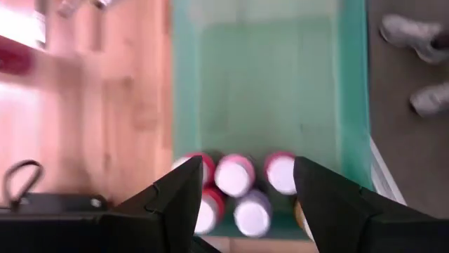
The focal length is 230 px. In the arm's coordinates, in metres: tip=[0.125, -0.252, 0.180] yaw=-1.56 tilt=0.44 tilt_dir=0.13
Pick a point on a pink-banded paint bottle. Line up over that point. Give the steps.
Pink-banded paint bottle: pixel (211, 213)
Going straight down, the gripper lands at: (243, 158)
Offset right in the image ≈ -0.027 m
Offset up in the image ≈ -0.044 m
Image right, in the arm's axes = (cos(yaw), sin(yaw)) = (cos(-1.56), sin(-1.56)) = (0.011, -1.000)
Image up, in the arm's axes = (-sin(yaw), cos(yaw)) = (1.000, 0.011)
Move = offset right × image right + offset up × image up = -0.027 × (0.011, -1.000) + (-0.044) × (1.000, 0.011) = (-0.044, 0.027) m
Goal = tip + move = (0.125, -0.252) + (-0.044, 0.027) = (0.081, -0.225) m
Length of the move = √((-0.044)² + 0.027²) = 0.052 m
Lined up before moving (within 0.02 m)? 0.052 ≥ 0.02, so no
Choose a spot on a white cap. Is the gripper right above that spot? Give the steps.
White cap: pixel (279, 169)
Going straight down, the gripper lands at: (243, 158)
Offset right in the image ≈ 0.028 m
Offset up in the image ≈ -0.008 m
Image right, in the arm's axes = (cos(yaw), sin(yaw)) = (cos(-1.56), sin(-1.56)) = (0.011, -1.000)
Image up, in the arm's axes = (-sin(yaw), cos(yaw)) = (1.000, 0.011)
Move = offset right × image right + offset up × image up = 0.028 × (0.011, -1.000) + (-0.008) × (1.000, 0.011) = (-0.008, -0.028) m
Goal = tip + move = (0.125, -0.252) + (-0.008, -0.028) = (0.117, -0.280) m
Length of the move = √((-0.008)² + (-0.028)²) = 0.029 m
Lined up (within 0.02 m)? 0.029 ≥ 0.02, so no
